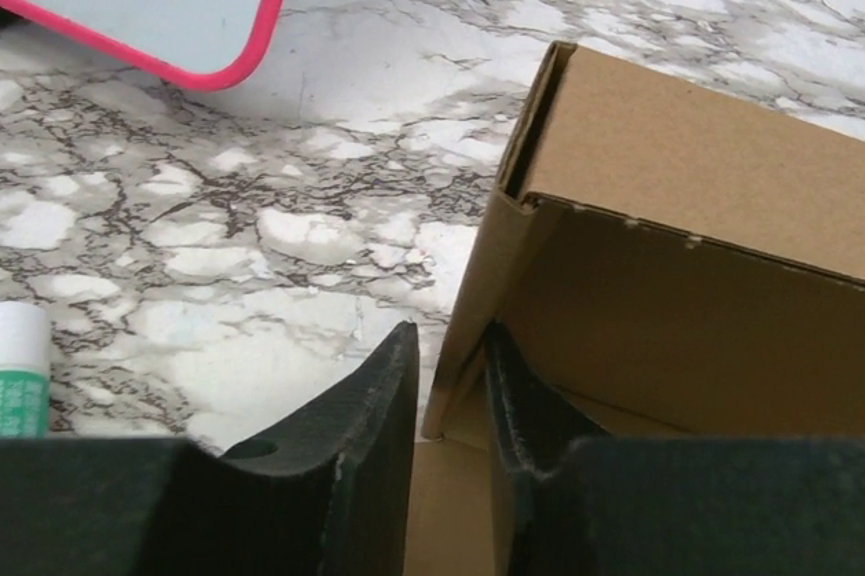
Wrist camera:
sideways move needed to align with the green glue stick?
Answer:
left 118 mm
